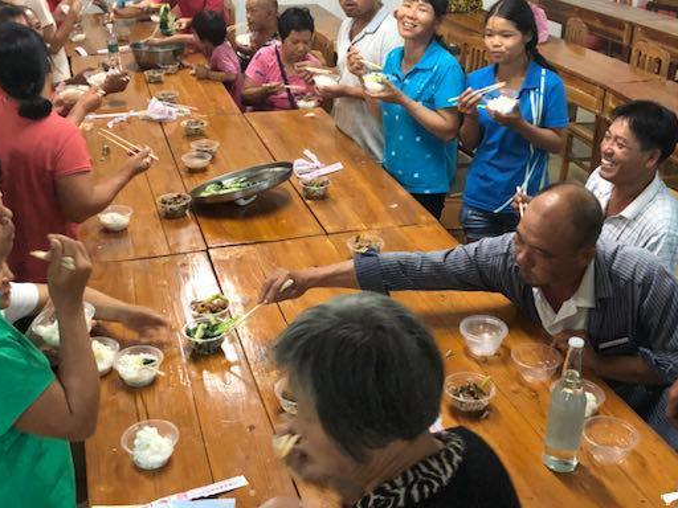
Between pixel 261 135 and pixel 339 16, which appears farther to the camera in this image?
pixel 339 16

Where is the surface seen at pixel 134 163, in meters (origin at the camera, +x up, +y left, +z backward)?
(0.32, 0.72, -2.70)

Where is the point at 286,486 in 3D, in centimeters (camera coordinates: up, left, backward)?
(-50, 11, -170)

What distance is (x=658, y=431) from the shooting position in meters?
2.15

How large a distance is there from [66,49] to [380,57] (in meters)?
3.21

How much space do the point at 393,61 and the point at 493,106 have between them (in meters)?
0.66

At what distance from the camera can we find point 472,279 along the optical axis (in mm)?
2279

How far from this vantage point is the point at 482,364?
2.09 metres

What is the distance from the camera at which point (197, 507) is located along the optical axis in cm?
163

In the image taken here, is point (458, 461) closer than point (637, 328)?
Yes

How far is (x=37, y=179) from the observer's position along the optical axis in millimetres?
2386

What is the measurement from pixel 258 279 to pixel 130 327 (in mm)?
486

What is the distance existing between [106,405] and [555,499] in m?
1.07

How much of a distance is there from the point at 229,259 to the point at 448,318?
81cm

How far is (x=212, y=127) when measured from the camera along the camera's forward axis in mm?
4020

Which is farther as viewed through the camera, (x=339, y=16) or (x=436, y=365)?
(x=339, y=16)

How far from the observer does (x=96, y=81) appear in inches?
170

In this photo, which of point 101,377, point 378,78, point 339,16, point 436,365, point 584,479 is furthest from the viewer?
point 339,16

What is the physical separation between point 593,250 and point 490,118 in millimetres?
1291

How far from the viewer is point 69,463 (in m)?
1.72

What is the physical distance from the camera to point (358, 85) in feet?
11.9

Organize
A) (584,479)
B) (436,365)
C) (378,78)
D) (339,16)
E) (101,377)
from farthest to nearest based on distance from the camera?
(339,16)
(378,78)
(101,377)
(584,479)
(436,365)

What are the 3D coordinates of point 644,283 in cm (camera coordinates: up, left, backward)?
(-8, -79, -203)
